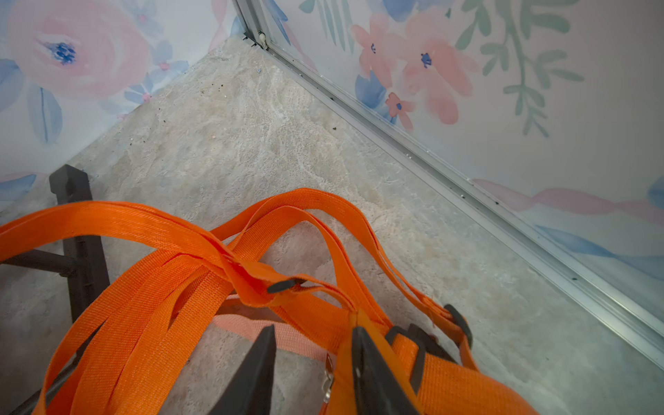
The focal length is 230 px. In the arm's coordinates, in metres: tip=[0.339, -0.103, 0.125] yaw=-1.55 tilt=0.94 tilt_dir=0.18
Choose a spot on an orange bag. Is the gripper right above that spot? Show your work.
Orange bag: at (150, 314)
Where the gripper would land: (346, 335)
Gap right in the picture ~ -0.149 m
Gap up in the picture ~ 0.013 m
Picture right, in the arm's axes = (cos(yaw), sin(yaw)) = (cos(-1.55), sin(-1.55)) = (0.021, -1.000)
Picture up, in the arm's axes = (-sin(yaw), cos(yaw)) = (1.000, 0.021)
Move = gap right * picture right + gap up * picture up = -0.149 * (0.021, -1.000) + 0.013 * (1.000, 0.021) = (0.010, 0.149) m
Goal = tip + move = (0.339, -0.103) + (0.010, 0.149) = (0.349, 0.046) m
Distance to move = sqrt(0.010**2 + 0.149**2) = 0.149 m
Lined up (within 0.02 m)? 0.149 >= 0.02, so no
